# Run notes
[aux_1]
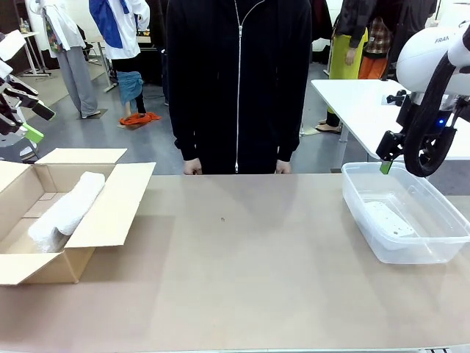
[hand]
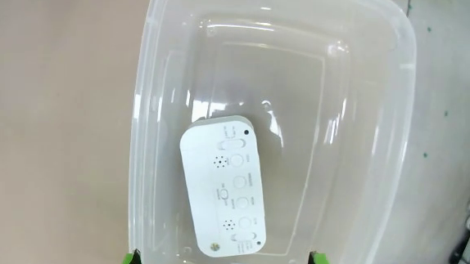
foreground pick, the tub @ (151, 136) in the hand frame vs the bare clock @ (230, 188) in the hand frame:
the tub
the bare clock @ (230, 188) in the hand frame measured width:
7.2 centimetres
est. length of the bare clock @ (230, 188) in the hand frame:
13.9 centimetres
